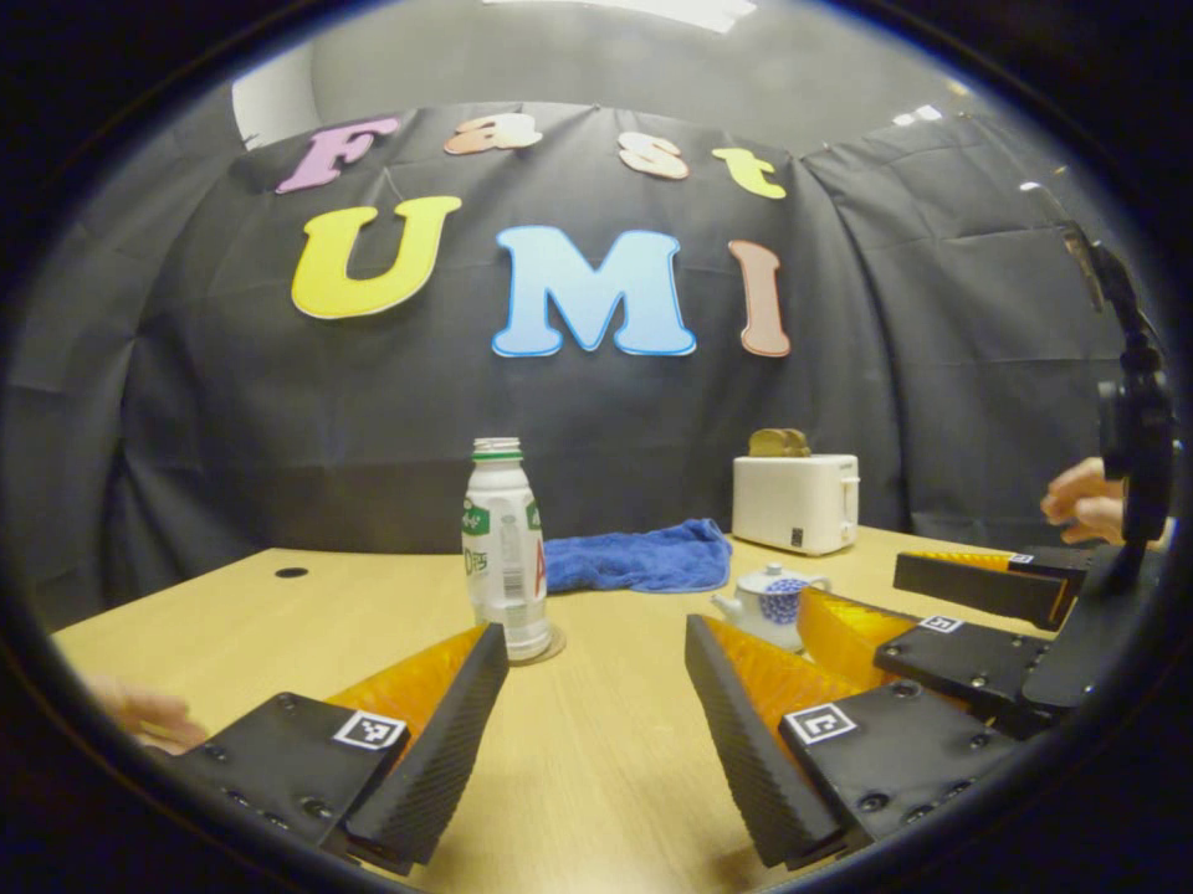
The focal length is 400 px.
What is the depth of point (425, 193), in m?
0.643
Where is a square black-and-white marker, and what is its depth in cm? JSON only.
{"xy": [380, 728], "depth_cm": 6.2}
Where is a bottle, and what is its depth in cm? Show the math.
Pixel: (502, 535)
Opposite edges: (464, 552), (542, 544)
Span in the image = √((542 - 464)² + (552 - 544)²) = 78 px
Actual span ≈ 6.2 cm
Depth = focal length × actual span / span in the image = 400 × 6.2 / 78 = 31.8 cm
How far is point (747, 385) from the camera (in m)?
0.811
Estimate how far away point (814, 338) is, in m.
0.850
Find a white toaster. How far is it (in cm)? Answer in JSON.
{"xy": [795, 492], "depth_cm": 58.7}
